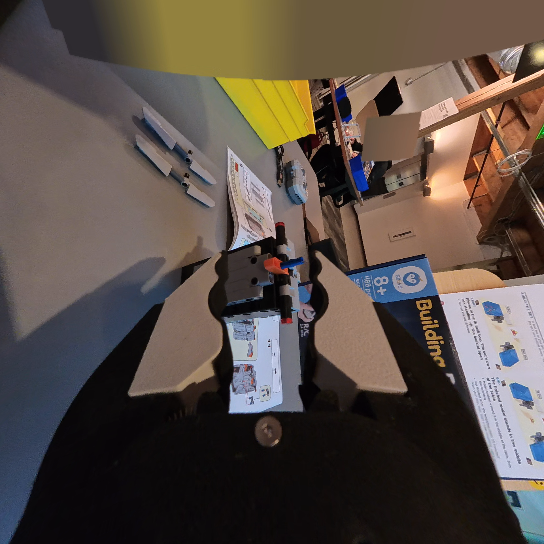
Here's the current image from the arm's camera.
Q1. From this vantage point, how far off is point (415, 393)? A rough figure will do.
A1. Approximately 6 centimetres

Q2. From this vantage point, how far off is point (48, 146)? A rough figure will do.
A2. Approximately 15 centimetres

Q3. From this vantage point, how far off is point (123, 255)? A rough figure will do.
A3. Approximately 18 centimetres

Q4. From this vantage point, how far off is point (274, 234)? A rough figure will do.
A4. Approximately 40 centimetres

